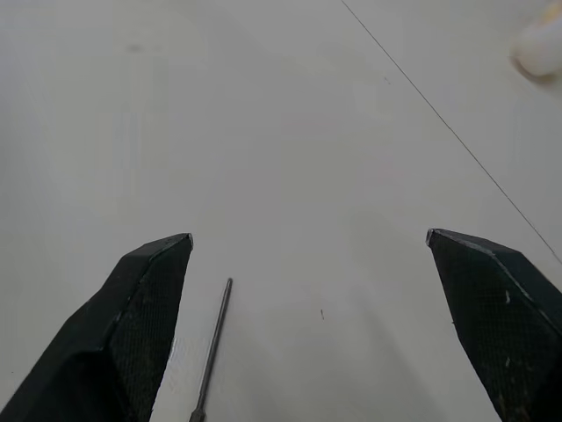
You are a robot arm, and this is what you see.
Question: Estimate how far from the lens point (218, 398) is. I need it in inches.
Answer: 6.2 in

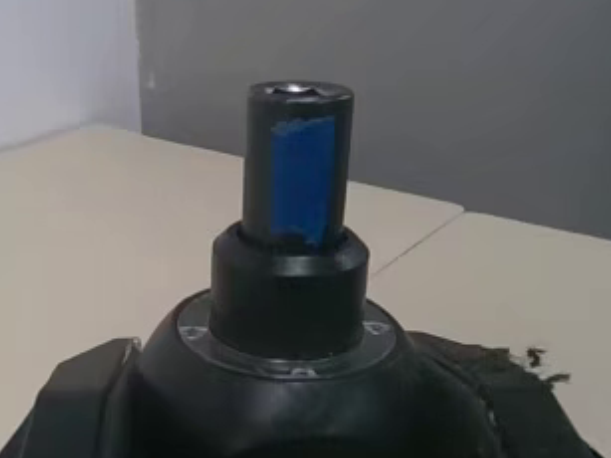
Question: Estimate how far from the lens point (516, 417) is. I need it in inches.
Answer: 2.9 in

